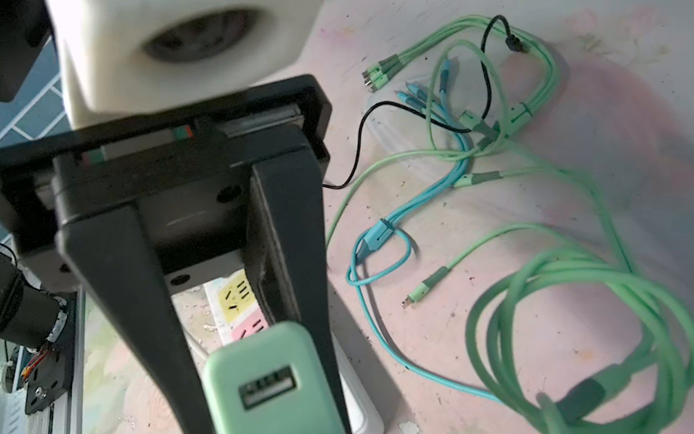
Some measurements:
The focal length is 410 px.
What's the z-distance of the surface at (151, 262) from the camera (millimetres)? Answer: Approximately 93 mm.
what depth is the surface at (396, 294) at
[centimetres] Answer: 31.3 cm.
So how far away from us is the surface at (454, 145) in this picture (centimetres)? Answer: 35.4 cm, roughly.
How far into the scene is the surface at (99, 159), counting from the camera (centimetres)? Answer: That's 9.9 cm.
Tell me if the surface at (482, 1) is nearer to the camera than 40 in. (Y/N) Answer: Y
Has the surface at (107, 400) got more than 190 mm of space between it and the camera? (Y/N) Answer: Y
